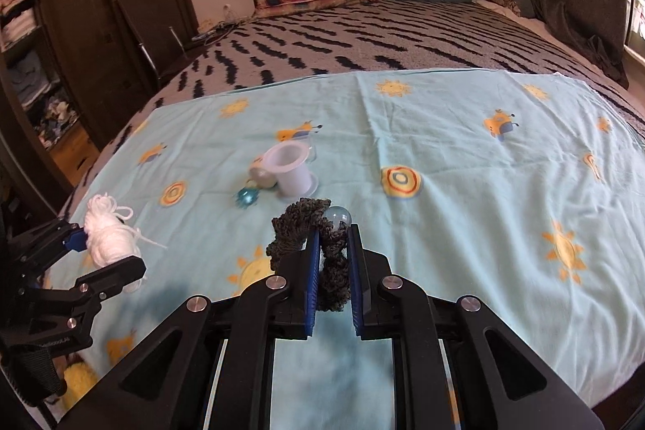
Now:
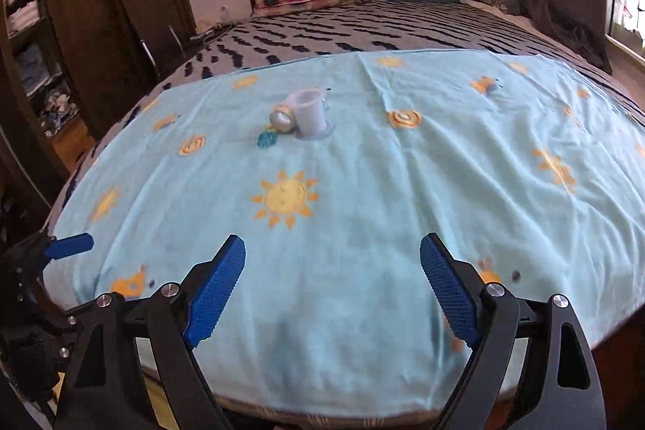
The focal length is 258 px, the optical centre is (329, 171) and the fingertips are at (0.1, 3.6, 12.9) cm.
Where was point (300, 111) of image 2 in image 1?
[280, 174]
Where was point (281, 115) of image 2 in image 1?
[261, 172]
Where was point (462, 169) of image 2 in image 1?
[457, 266]
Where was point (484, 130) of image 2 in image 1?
[493, 204]
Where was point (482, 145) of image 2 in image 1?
[488, 227]
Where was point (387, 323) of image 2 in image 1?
[348, 429]
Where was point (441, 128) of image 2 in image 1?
[442, 201]
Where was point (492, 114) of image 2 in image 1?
[505, 170]
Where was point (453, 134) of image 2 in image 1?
[455, 211]
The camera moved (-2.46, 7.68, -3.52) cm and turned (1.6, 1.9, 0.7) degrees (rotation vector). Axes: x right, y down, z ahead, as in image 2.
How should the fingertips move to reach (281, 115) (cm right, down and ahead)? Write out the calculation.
In image 1: (261, 172)
Lens distortion: small
Without the rotation = (261, 172) rotated by (-1.6, -1.9, -0.7) degrees = (252, 180)
Disparity in y = 180 - 115 = 65 px
Pixels from centre = 180 - 171 = 9 px
Depth = (focal length * move down - pixels from centre * move ahead) / disparity = (258 * 7.68 - 9 * (-3.52)) / 65 = (1981.44 - (-31.68)) / 65 = 2013.12 / 65 = 31.0 cm
Right of the camera: about -5.9 cm
Down from the camera: about -6.9 cm
From the fingertips = (right, down, depth) - fingertips = (-5.9, -6.9, 31.0) - (0.1, 3.6, 12.9) = (-6.0, -10.5, 18.1) cm
If I closed now, would that point be between the fingertips? no
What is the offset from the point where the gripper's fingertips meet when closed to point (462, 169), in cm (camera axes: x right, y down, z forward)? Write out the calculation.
In image 1: (457, 266)
Lens distortion: too large to triangulate
Estimated depth: about 20.5 cm
Right of the camera: about 11.6 cm
Down from the camera: about -0.2 cm
From the fingertips = (right, down, depth) - fingertips = (11.6, -0.2, 20.5) - (0.1, 3.6, 12.9) = (11.5, -3.8, 7.6) cm
If I closed now, would that point be between the fingertips? no
